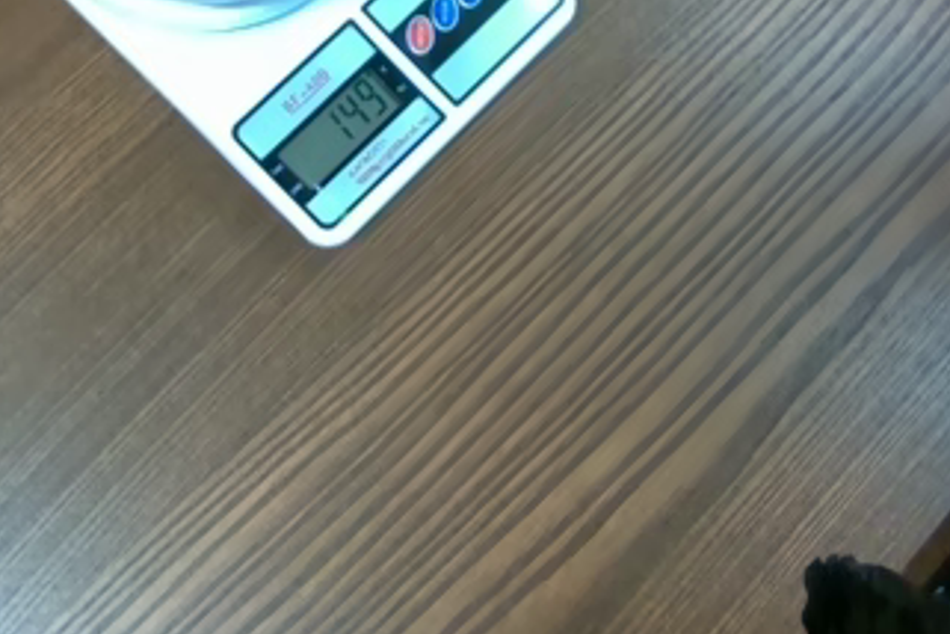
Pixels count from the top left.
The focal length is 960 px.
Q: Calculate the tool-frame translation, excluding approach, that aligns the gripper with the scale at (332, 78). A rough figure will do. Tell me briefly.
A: You'd move 2 cm left and 3 cm down.
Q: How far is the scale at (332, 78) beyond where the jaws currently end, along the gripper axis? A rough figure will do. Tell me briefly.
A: Looks like 30 cm.
